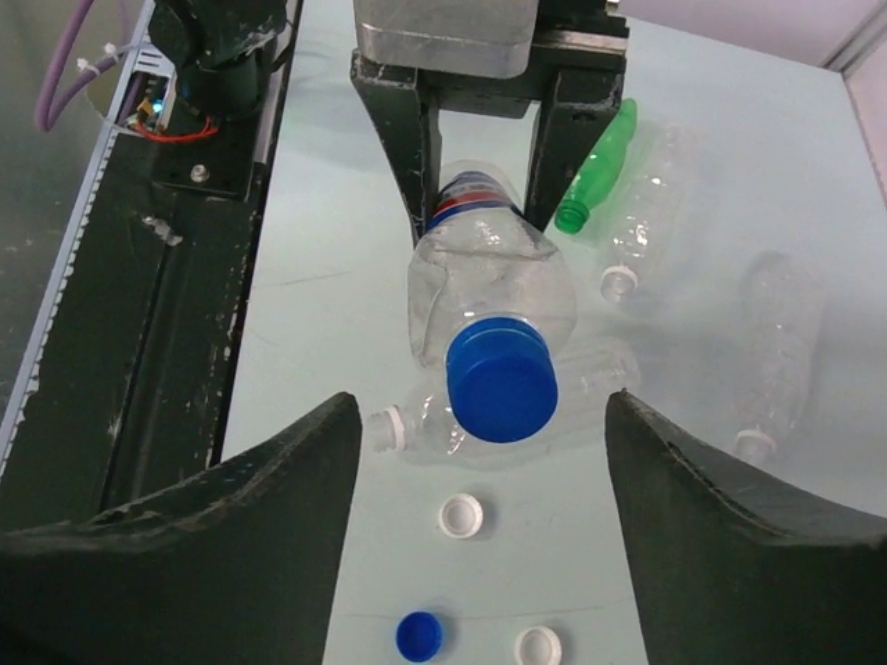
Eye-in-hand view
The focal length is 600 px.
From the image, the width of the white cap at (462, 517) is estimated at 3 cm.
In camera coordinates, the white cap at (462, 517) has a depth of 44 cm.
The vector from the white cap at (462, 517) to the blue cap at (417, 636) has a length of 8 cm.
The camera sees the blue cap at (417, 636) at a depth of 40 cm.
